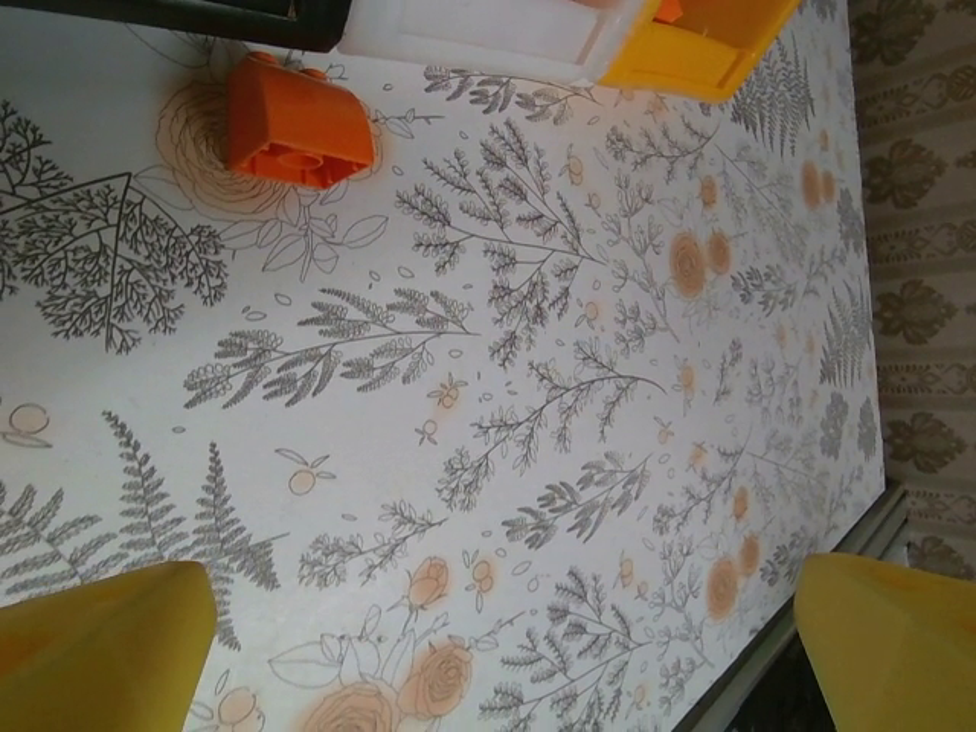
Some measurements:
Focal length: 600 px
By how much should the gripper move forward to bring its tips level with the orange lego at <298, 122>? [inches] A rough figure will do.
4

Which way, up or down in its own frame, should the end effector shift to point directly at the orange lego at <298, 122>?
up

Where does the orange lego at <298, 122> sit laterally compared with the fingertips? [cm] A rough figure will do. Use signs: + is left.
+5

